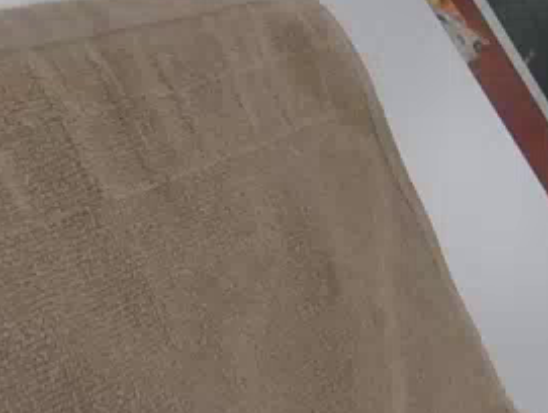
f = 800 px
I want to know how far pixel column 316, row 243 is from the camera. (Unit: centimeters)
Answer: approximately 32.7 cm
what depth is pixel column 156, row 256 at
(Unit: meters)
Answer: approximately 0.262 m
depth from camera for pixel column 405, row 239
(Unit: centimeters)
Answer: approximately 37.5 cm
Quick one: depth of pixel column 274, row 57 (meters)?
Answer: approximately 0.352 m
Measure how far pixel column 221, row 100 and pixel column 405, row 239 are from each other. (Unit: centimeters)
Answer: approximately 11.5 cm
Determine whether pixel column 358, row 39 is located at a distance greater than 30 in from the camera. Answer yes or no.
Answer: no
